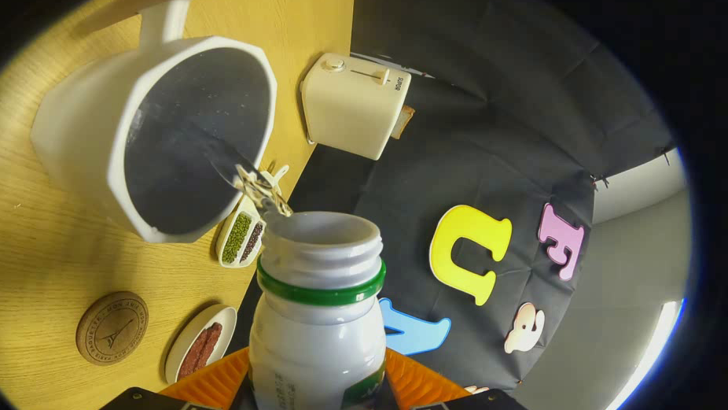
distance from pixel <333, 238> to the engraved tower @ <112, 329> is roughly 240 millimeters
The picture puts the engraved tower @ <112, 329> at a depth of 118 millimeters.
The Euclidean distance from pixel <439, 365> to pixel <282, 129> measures 933 millimeters.
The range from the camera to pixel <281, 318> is 75 millimeters.
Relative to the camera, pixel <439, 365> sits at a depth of 708 millimeters.
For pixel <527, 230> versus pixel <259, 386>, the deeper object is pixel <527, 230>.
